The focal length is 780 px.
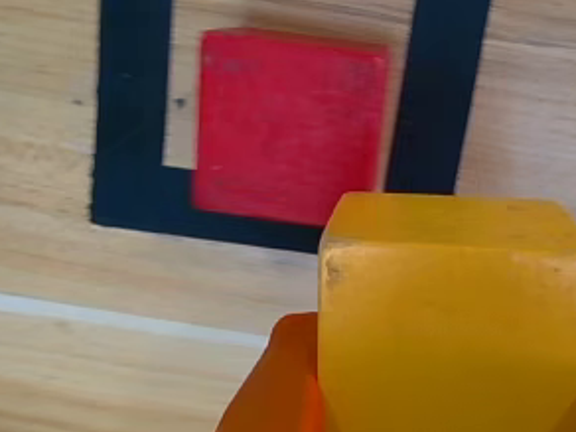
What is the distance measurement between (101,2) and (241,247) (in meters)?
0.07

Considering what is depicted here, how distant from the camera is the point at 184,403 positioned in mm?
246

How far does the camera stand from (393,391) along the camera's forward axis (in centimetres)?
12.0

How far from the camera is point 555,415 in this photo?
11.6 centimetres

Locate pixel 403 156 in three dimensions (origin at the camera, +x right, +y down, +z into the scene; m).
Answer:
(0.032, -0.016, 0.215)

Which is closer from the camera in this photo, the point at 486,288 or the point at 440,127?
the point at 486,288

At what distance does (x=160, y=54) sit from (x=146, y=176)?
0.111 ft

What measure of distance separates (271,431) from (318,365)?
1.6cm

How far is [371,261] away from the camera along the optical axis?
11.5 cm

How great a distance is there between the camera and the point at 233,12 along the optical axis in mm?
214

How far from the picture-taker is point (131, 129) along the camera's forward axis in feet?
0.74

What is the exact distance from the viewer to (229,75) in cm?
19.1

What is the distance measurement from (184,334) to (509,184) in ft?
0.35

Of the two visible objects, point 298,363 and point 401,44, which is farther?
point 401,44

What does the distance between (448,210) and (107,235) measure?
130mm

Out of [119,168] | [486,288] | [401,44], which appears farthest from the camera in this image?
[119,168]

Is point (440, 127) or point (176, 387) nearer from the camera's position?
point (440, 127)

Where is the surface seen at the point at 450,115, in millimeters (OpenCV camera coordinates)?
(44, -27, 210)

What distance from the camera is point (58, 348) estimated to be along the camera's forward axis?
0.814ft

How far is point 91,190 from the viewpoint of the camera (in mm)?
233

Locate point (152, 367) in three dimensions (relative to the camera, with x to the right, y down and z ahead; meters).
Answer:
(-0.041, 0.047, 0.245)

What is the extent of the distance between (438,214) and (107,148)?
0.12m

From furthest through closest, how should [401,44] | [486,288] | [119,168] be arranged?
[119,168] > [401,44] > [486,288]
